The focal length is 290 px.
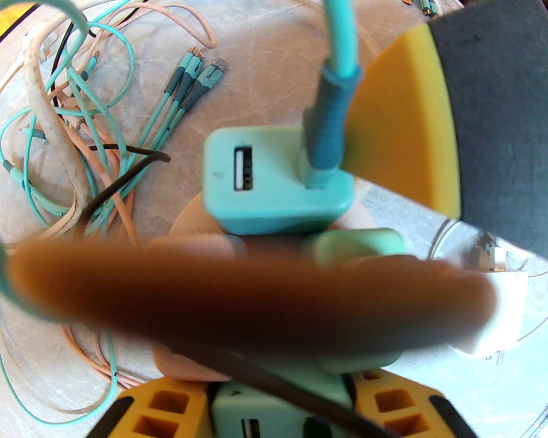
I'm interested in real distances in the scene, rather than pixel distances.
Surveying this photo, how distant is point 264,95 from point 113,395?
0.671 ft

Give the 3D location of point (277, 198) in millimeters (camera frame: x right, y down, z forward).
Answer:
(1, -7, 71)

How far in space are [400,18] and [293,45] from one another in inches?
4.04

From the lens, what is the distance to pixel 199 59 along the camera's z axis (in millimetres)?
142

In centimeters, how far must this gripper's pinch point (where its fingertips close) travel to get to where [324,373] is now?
2.8

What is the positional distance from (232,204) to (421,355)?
15.1 cm

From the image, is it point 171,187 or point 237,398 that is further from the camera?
point 171,187

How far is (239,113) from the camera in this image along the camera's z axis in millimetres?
148

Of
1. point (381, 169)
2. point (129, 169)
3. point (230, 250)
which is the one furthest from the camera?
point (129, 169)

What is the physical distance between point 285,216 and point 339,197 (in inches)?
0.57

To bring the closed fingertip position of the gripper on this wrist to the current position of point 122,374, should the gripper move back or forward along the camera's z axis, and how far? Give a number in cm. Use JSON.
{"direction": "forward", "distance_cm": 4.5}

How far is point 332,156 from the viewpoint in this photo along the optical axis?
0.058m

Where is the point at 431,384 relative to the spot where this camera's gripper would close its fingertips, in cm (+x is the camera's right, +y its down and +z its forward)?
(10.9, 5.7, 5.3)

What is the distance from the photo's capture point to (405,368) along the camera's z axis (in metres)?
0.145

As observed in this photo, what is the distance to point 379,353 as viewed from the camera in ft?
0.227

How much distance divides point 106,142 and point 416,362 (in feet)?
0.748

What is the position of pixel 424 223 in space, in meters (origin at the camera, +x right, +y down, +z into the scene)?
(0.087, -0.003, 0.150)

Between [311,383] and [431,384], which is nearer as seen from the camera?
[311,383]

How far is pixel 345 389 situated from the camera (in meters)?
0.068

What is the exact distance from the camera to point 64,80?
0.468ft

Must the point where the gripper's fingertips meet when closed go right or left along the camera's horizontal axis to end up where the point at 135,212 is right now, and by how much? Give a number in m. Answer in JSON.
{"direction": "left", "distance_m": 0.070}

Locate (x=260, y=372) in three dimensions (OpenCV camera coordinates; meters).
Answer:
(-0.003, 0.036, 0.067)

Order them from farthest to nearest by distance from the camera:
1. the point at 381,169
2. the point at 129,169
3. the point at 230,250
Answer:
the point at 129,169
the point at 230,250
the point at 381,169

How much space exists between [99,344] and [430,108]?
186mm

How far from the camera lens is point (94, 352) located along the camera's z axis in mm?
136

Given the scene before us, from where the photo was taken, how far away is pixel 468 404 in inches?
5.72
